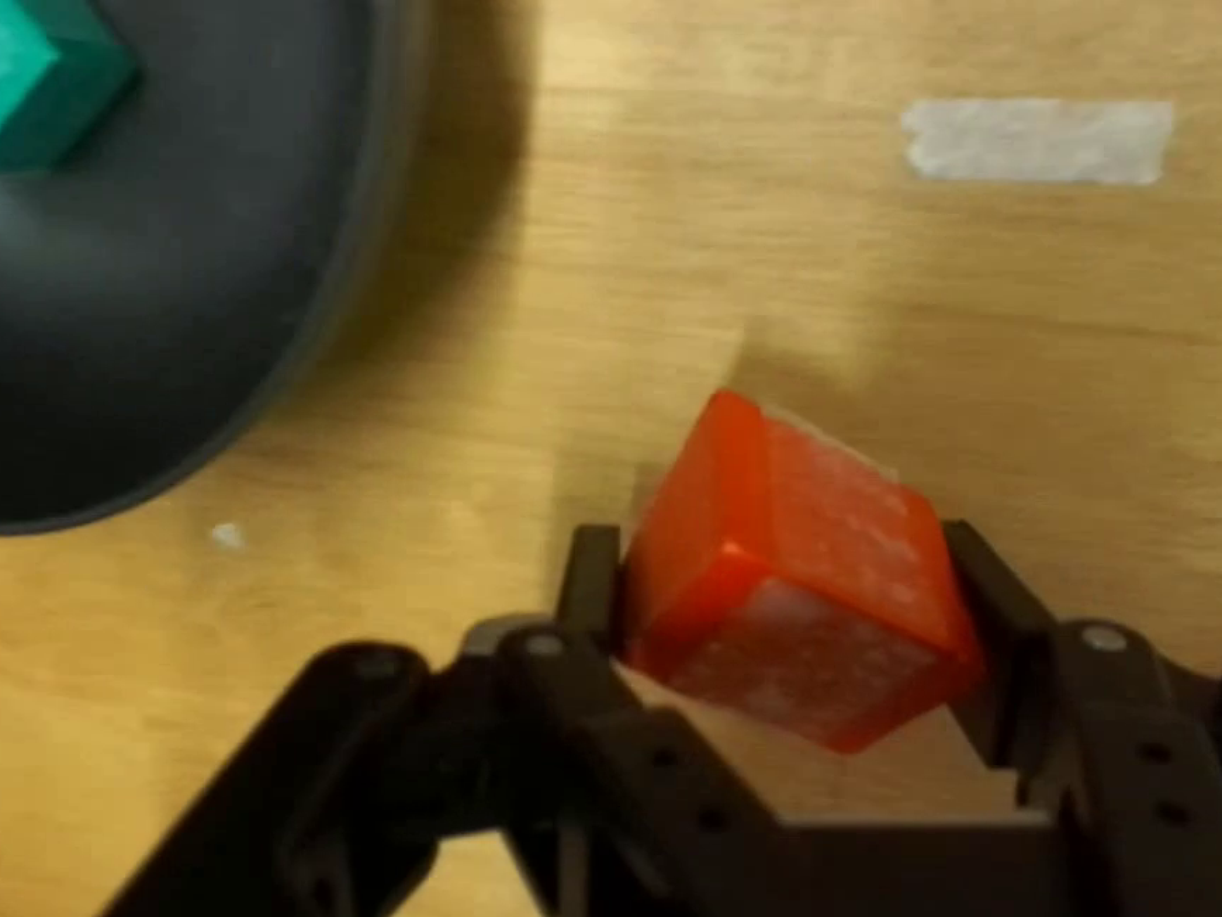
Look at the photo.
Would you mind estimating how wide the orange block @ (805, 570) is? Report lengths in centimeters. Number only.
Answer: 5.1
which of the round black bowl @ (40, 352) and the orange block @ (805, 570) does the camera see from farther away
Answer: round black bowl
